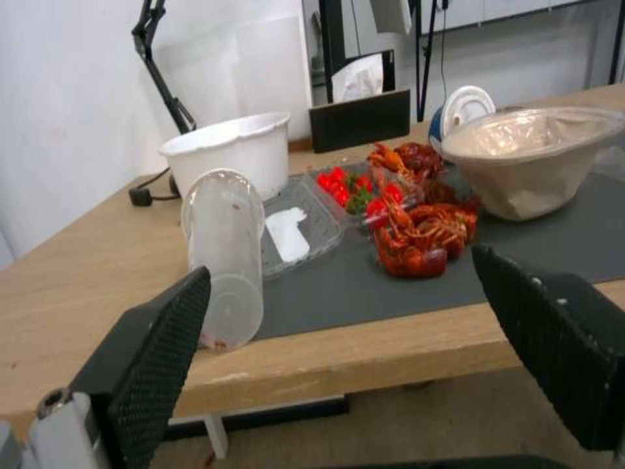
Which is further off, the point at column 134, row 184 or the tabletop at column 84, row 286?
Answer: The point at column 134, row 184.
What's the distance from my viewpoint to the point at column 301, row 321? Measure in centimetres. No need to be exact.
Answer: 28 cm.
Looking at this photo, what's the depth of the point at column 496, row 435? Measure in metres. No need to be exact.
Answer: 1.00 m.
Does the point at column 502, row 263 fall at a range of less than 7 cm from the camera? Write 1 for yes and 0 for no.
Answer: 0
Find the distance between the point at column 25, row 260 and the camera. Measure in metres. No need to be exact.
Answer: 0.51 m.
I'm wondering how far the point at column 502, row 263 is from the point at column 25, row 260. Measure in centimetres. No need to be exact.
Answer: 67 cm.
